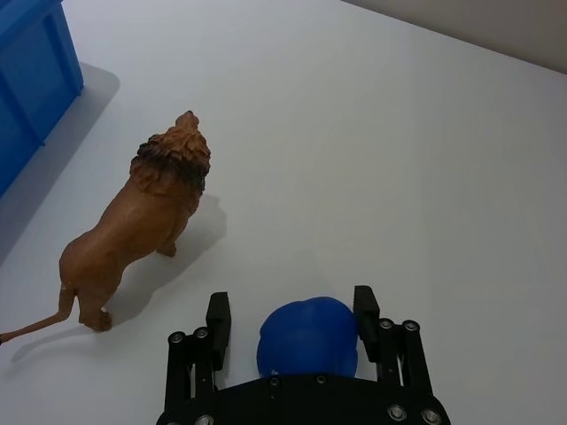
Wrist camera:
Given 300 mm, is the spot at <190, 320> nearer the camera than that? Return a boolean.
true
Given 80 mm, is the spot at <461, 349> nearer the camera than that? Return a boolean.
false
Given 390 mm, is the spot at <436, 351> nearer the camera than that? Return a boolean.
true
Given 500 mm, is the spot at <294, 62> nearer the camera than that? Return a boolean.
true
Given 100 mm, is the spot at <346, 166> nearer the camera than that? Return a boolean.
false
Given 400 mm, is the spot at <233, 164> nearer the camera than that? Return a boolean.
true
